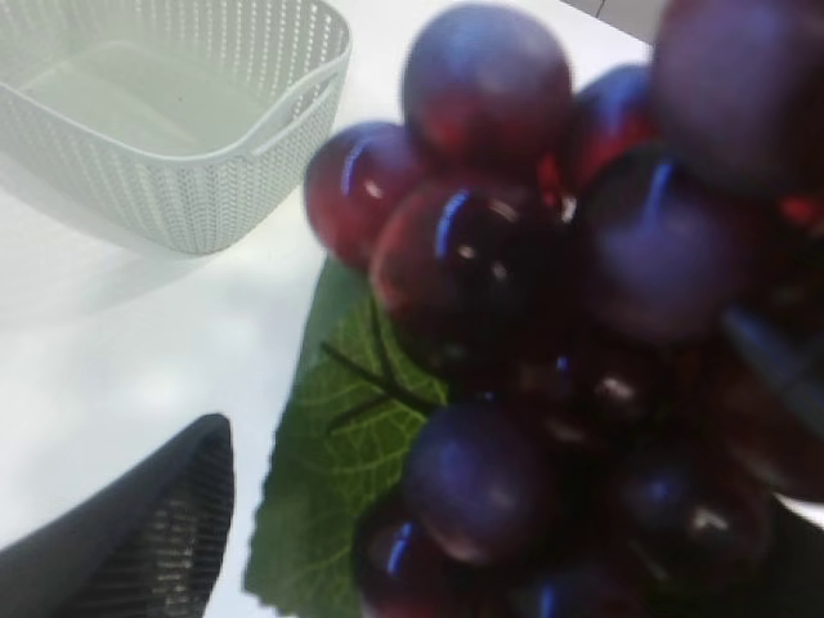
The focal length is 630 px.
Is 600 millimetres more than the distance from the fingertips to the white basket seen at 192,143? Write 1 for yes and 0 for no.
1
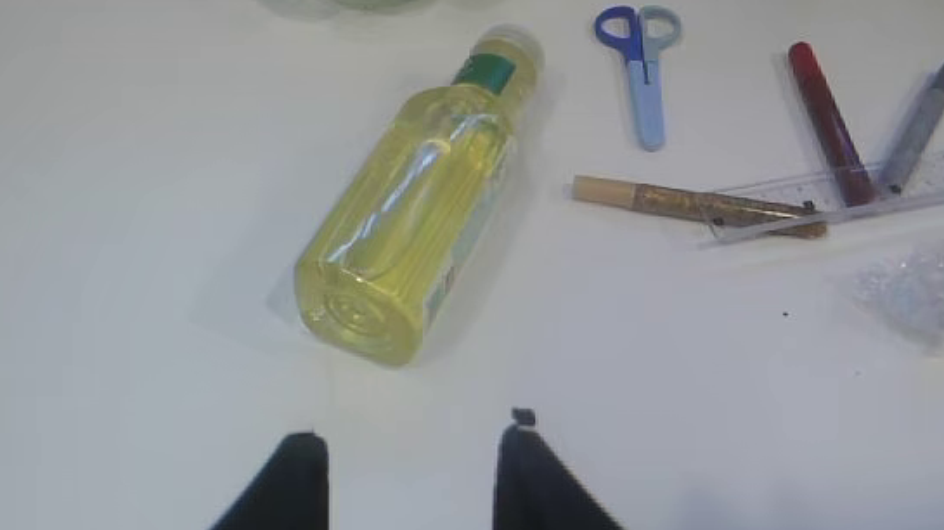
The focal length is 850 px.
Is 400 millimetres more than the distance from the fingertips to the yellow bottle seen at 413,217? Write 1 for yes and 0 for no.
1
